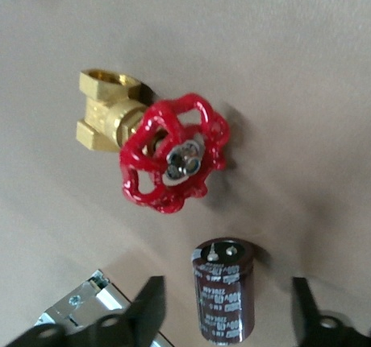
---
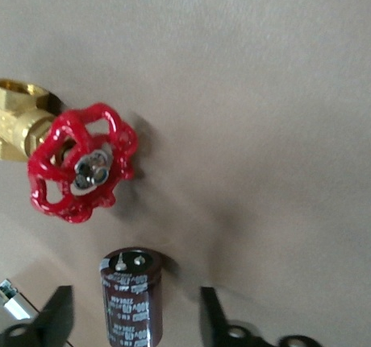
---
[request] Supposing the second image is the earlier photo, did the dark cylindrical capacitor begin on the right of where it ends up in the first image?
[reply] no
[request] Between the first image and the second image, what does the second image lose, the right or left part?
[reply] left
